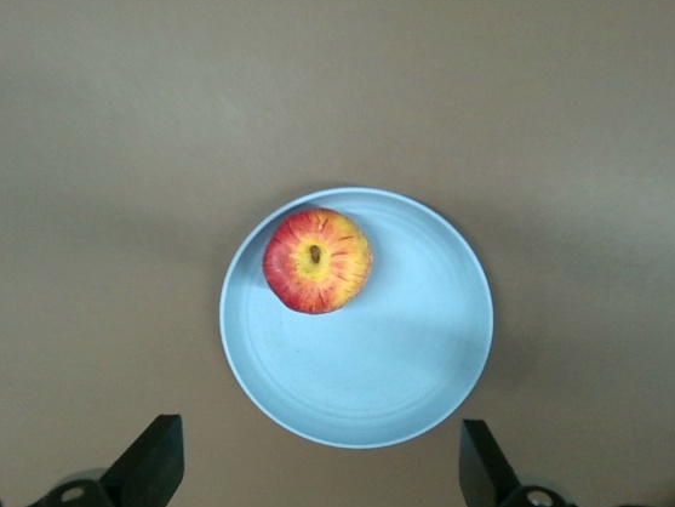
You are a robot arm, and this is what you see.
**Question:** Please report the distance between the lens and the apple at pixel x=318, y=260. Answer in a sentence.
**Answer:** The apple at pixel x=318, y=260 sits about 12.1 inches away.

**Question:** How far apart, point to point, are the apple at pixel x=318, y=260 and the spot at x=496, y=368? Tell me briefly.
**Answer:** Looks like 6.8 inches.

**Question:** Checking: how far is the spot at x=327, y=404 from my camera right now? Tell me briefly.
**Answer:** Roughly 14.7 inches from the viewpoint.

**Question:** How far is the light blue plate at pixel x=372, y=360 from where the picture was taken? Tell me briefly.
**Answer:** About 14.5 inches from the camera.

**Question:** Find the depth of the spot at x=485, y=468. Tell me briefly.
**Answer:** Maybe 4.7 inches.

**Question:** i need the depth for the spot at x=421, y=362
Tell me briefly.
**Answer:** Approximately 14.3 inches.

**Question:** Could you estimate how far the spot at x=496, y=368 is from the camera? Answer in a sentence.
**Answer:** I'd estimate 14.4 inches.

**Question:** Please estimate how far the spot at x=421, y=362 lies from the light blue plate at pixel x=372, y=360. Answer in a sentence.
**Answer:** They're about 1.5 inches apart.

